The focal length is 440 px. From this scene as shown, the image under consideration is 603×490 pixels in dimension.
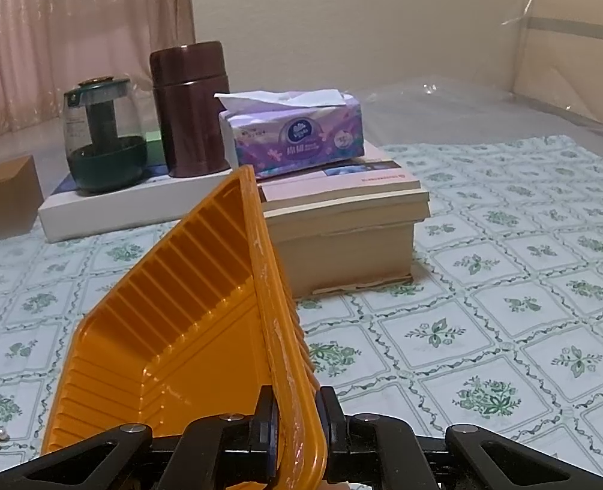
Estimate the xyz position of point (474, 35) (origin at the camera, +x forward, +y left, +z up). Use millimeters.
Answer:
(1508, -660, 818)

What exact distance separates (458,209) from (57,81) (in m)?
2.064

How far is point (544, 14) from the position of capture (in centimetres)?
137.9

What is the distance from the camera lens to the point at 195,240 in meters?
0.338

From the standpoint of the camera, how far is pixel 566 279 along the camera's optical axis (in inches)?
17.31

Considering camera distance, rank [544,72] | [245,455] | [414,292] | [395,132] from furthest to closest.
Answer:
[544,72] > [395,132] > [414,292] > [245,455]

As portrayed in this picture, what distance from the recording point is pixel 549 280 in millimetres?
438

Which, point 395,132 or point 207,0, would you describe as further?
point 207,0

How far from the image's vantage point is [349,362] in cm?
35.7

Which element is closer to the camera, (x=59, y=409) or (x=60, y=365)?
(x=59, y=409)

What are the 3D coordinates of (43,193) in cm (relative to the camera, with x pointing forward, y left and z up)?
(81.7, 52.9, 11.8)

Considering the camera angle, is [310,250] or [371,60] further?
[371,60]

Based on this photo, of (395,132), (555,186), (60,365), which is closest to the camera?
(60,365)

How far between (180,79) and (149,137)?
0.138m

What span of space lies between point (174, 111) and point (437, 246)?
40.5cm

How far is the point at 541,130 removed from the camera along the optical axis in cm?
106.0

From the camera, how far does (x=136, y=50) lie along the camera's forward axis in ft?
6.395

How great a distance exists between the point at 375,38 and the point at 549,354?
138.3 cm

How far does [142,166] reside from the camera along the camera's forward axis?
649mm

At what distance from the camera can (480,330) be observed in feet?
1.233

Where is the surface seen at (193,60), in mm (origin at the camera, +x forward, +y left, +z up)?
(587, 150, 263)

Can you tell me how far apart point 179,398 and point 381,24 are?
1491 millimetres

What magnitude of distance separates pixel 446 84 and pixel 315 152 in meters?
1.276
